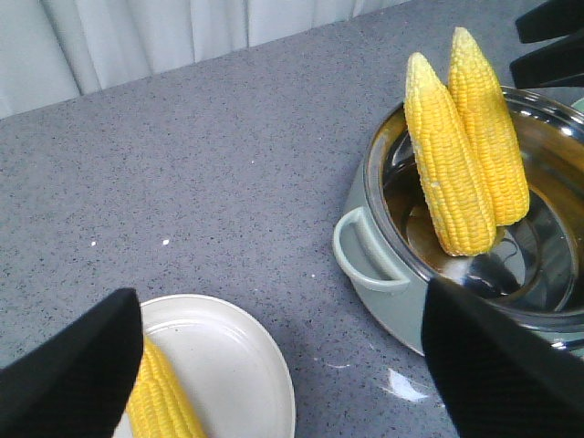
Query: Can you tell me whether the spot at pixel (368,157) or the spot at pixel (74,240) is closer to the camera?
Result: spot at pixel (368,157)
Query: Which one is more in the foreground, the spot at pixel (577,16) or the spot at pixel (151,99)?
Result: spot at pixel (577,16)
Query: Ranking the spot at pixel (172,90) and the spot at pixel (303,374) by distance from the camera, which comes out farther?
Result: spot at pixel (172,90)
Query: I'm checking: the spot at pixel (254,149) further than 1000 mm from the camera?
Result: no
